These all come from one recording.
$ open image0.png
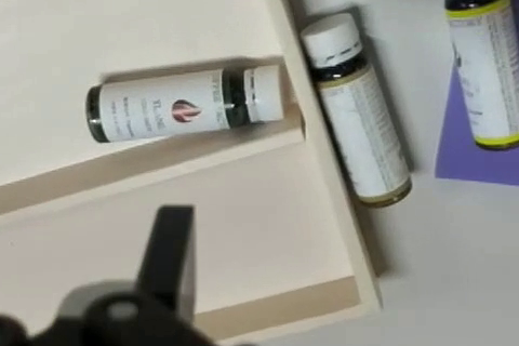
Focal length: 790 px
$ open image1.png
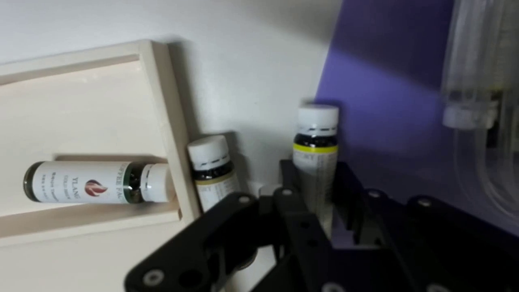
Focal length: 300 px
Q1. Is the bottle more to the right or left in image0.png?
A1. right

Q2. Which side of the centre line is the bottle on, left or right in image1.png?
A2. left

